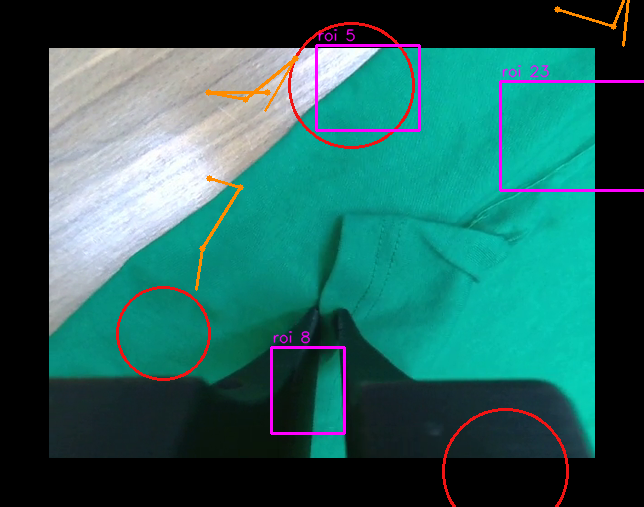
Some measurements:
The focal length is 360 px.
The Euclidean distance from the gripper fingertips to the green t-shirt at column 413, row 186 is 6.4 centimeters.
